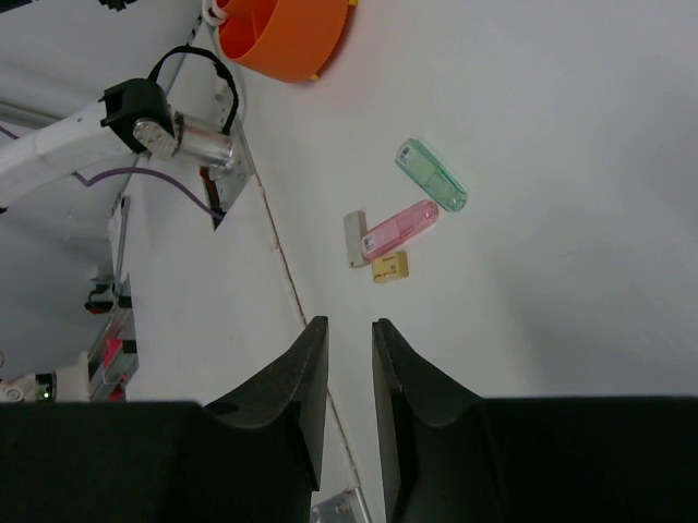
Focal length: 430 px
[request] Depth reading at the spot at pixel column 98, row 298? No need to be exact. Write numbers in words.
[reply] One hundred thirty-three centimetres.
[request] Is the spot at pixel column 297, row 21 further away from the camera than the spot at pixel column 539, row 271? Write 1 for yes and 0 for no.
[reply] 1
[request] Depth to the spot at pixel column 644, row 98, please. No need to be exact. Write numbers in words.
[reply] Twenty-six centimetres.
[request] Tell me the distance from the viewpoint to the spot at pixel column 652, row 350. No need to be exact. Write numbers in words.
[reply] Twenty-five centimetres.
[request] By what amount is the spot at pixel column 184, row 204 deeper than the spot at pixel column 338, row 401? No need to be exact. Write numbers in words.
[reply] Thirty-four centimetres.
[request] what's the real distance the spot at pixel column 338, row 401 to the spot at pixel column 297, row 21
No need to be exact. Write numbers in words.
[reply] Thirty-nine centimetres.
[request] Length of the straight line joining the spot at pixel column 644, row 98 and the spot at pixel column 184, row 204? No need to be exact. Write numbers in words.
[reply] Seventy centimetres.
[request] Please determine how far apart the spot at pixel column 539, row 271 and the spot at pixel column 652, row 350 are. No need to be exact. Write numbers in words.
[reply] Eight centimetres.
